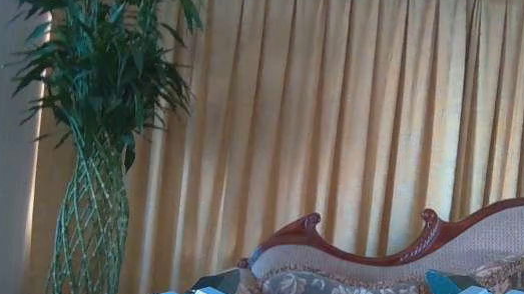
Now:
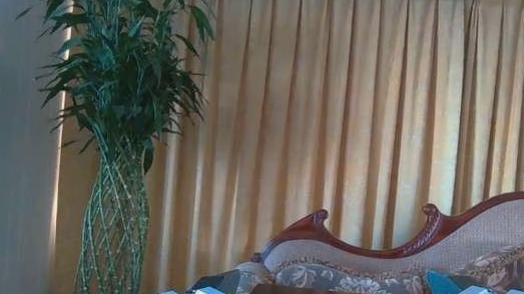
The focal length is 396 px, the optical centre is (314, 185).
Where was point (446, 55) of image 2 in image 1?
[447, 53]
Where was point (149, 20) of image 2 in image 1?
[134, 8]
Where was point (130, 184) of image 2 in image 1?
[109, 182]
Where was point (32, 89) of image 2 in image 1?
[7, 79]
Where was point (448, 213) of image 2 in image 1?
[447, 219]
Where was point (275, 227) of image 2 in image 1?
[264, 231]
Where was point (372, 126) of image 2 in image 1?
[368, 126]
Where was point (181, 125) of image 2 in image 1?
[166, 121]
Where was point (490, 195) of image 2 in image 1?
[490, 201]
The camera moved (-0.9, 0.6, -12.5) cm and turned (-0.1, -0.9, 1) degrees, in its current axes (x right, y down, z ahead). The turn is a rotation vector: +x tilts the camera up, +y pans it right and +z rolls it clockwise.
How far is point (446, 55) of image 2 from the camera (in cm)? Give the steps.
In image 1: (447, 53)
Lens distortion: small
Without the rotation = (447, 53) rotated by (0.1, 0.9, -1) degrees = (452, 49)
Parallax in x = 452 - 446 = 6 px, too small to triangulate
Estimated depth ≈ 253.8 cm
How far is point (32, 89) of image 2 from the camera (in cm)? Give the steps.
In image 1: (7, 79)
Lens distortion: small
Without the rotation = (7, 79) rotated by (0.1, 0.9, -1) degrees = (15, 85)
Parallax in x = 15 - 32 = -17 px
Pixels from centre = 15 - 314 = -299 px
Depth = (focal length × move right - pixels from centre × move ahead) / parallax = (396 × (-0.9) - (-299) × (-12.5)) / (-17) = (-356.4 - 3737.5) / (-17) = -4093.9 / (-17) = 240.8 cm
